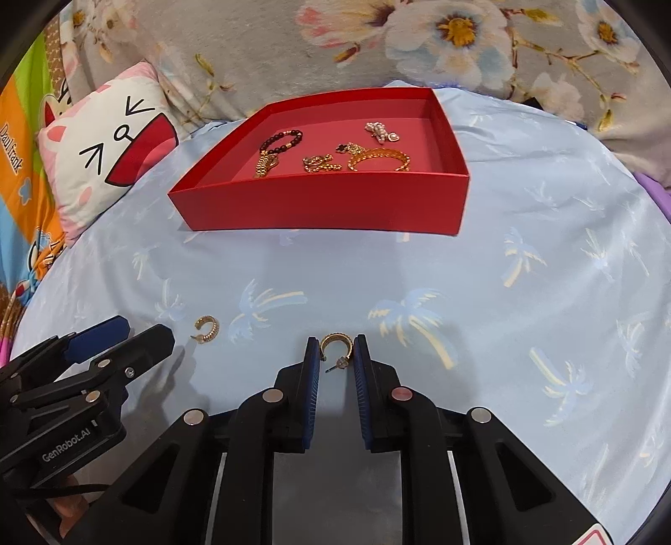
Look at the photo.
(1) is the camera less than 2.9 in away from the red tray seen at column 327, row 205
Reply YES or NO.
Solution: NO
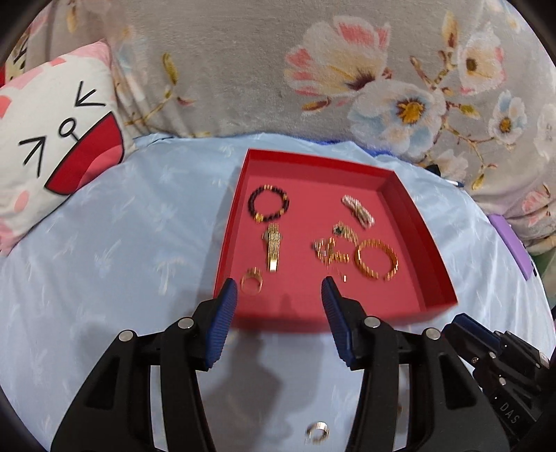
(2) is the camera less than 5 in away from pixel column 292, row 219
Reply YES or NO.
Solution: NO
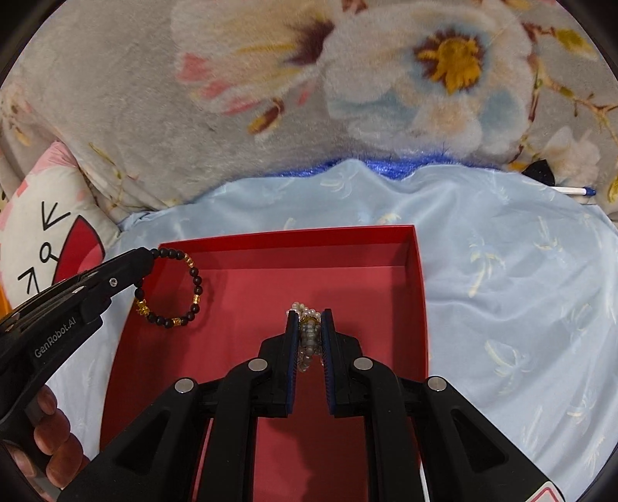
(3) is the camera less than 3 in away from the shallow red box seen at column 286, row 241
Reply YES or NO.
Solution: NO
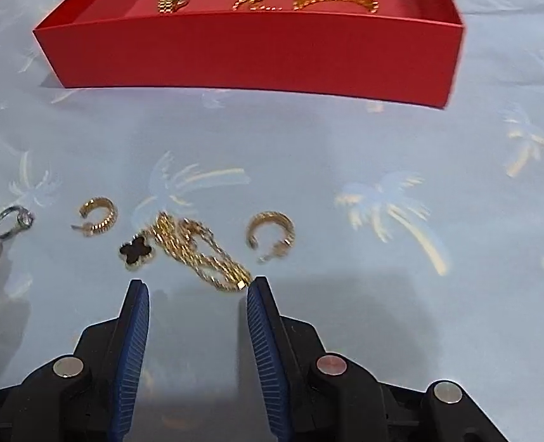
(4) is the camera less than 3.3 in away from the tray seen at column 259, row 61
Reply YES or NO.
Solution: NO
